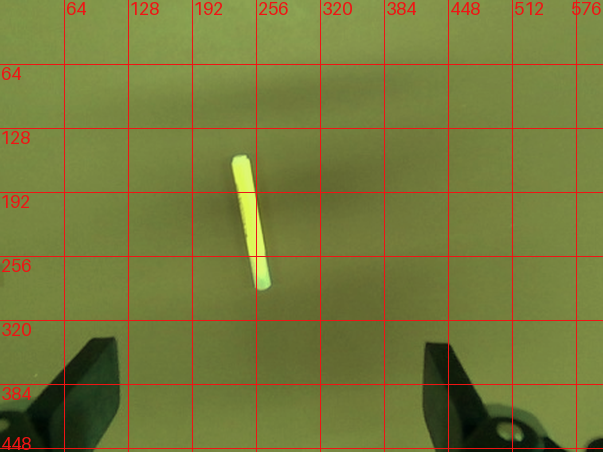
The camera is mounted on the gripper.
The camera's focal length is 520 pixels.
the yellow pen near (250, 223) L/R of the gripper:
Left
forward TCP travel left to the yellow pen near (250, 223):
326 millimeters
